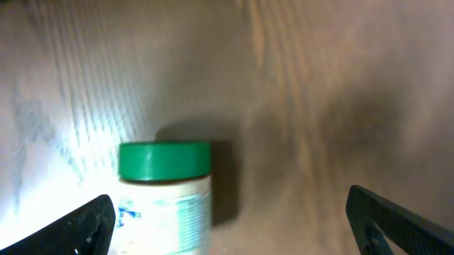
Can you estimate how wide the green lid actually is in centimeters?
I'd say 2.3 cm.
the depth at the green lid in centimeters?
14.4 cm, roughly.
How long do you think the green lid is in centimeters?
That's around 6.1 cm.
